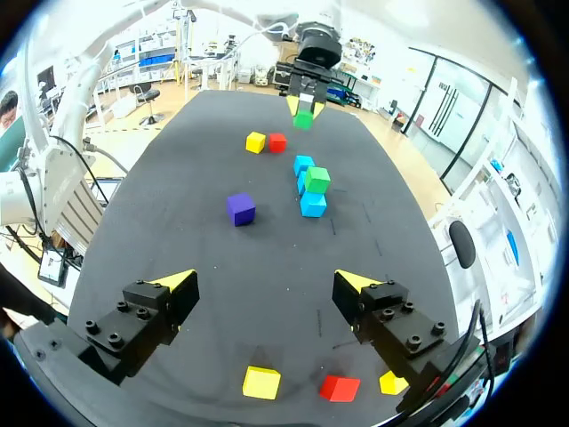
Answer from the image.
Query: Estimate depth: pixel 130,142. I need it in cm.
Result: 152.6 cm
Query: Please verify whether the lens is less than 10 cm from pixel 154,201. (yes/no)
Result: no
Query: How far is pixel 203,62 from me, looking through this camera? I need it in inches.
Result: 59.5 in
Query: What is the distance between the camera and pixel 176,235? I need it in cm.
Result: 23.2 cm
